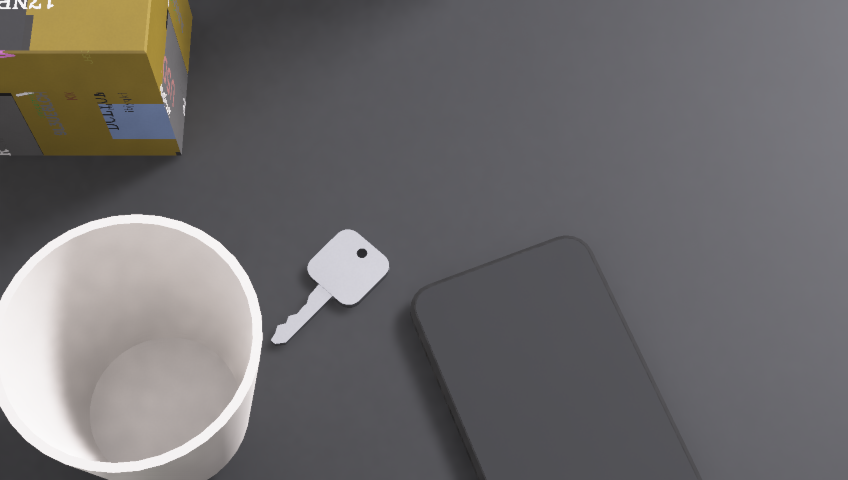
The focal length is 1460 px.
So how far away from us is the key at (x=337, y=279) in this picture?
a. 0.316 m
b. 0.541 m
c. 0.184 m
b.
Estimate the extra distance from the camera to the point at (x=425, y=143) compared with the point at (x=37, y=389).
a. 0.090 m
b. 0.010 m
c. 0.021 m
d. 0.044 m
a.
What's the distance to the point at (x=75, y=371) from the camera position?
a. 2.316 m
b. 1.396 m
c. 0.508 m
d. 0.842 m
c.
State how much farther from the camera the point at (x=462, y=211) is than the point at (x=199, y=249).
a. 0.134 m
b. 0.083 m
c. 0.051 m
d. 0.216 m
b.
